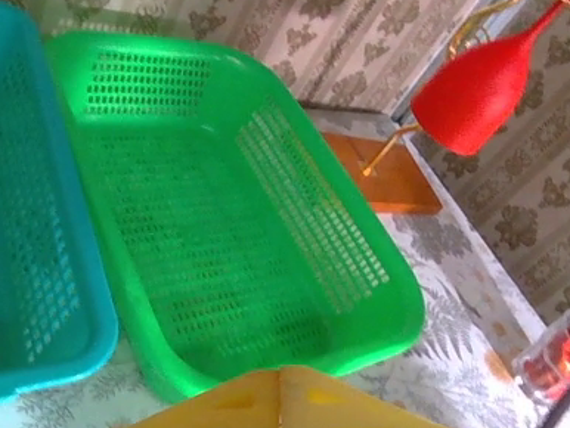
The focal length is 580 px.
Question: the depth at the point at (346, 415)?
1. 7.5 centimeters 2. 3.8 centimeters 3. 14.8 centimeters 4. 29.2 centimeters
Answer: 1

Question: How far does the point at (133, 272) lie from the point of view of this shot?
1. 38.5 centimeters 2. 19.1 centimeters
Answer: 1

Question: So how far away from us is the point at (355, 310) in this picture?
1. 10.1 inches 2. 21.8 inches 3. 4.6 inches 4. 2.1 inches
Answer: 2

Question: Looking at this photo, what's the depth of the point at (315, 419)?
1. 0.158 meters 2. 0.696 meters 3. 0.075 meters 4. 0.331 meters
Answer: 3

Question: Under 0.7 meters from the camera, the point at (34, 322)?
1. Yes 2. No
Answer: 1

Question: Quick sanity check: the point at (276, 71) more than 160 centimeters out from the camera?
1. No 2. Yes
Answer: 1

